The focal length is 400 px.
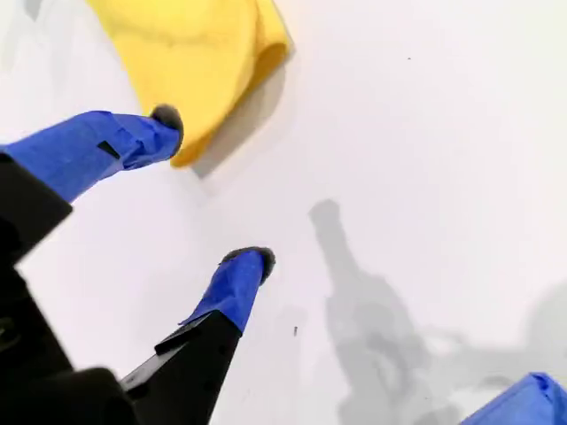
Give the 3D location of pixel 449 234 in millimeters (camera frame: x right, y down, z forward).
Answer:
(68, 9, 169)

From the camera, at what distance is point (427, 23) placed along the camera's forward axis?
0.168 m

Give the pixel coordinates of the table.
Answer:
[425, 134]

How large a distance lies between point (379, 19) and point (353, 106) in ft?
0.127

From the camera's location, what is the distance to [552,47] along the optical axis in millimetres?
146

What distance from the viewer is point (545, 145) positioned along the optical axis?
0.149 metres

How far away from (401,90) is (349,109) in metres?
0.025

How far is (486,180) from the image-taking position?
16.0 centimetres

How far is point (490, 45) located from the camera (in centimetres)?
15.6

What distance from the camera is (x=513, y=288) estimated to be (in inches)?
6.20

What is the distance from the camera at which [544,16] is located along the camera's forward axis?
0.144 metres

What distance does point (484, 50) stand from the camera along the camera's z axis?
15.7cm

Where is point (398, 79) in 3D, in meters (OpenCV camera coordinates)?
(0.049, -0.059, 0.177)

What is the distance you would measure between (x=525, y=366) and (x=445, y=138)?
9.5cm
